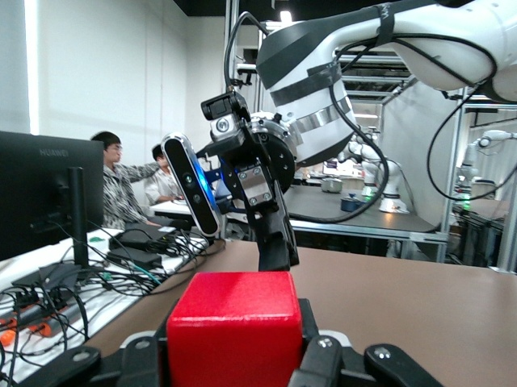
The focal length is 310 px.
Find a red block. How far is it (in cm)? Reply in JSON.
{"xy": [234, 324], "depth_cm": 11.5}
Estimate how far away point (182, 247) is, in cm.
124.7
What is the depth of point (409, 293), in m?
0.992
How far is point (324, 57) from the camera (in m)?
0.370
